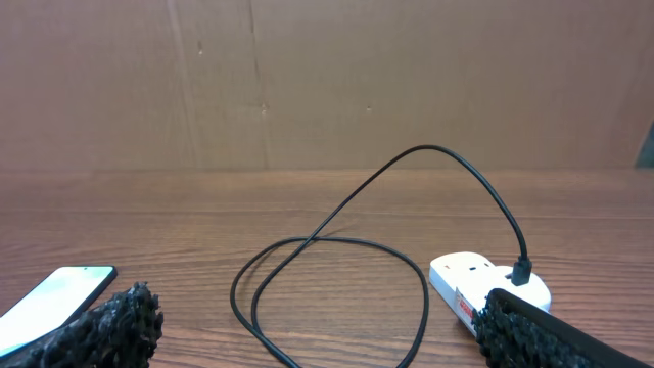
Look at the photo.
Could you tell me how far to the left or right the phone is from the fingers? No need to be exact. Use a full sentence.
Seen from the wrist camera, the phone is offset from the fingertips by 279 millimetres left.
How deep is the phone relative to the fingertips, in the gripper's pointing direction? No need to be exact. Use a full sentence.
The forward offset of the phone from the gripper's fingertips along the gripper's axis is 179 millimetres.
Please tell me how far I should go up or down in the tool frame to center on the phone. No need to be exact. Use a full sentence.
The end-effector-frame vertical offset from the gripper line to the phone comes out to 184 millimetres down.
